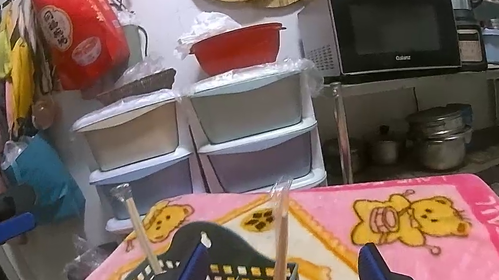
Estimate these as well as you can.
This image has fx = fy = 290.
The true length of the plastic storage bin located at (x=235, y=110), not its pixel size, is 29.1cm.
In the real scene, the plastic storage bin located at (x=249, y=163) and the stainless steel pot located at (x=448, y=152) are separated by 67.5cm, point to point.
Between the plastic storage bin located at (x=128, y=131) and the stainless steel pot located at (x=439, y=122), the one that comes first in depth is the plastic storage bin.
